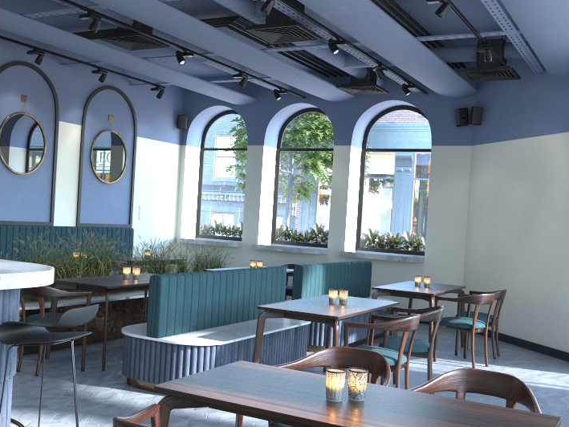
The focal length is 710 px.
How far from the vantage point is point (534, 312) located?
9.00 m

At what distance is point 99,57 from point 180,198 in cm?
425

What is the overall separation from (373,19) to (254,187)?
5657mm

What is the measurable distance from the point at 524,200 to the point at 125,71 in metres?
6.42

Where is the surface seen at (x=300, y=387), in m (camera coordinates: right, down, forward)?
(0.07, 0.73, 2.98)

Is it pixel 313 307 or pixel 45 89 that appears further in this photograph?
pixel 45 89

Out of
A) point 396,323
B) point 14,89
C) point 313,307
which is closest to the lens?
point 396,323

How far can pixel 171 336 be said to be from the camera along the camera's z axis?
570 centimetres

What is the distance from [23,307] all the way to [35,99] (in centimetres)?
466

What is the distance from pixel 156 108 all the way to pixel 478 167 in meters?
5.46

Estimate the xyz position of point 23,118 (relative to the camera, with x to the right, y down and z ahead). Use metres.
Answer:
(-3.58, -1.31, 9.63)

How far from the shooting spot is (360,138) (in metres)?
11.8

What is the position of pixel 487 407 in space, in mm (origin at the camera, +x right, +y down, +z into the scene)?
(809, 774, 2867)

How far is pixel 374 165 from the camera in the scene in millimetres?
11781

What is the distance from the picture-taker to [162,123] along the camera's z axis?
40.8 feet

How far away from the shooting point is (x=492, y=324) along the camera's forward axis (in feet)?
27.0

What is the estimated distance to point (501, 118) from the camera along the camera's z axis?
9.92m

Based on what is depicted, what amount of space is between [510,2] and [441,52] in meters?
3.00

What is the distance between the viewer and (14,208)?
9.55 metres

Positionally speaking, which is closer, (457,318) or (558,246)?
(457,318)

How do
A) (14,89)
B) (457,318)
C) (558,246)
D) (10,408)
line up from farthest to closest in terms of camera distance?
(14,89) → (558,246) → (457,318) → (10,408)

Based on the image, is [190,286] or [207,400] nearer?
[207,400]

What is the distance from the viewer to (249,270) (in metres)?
6.86
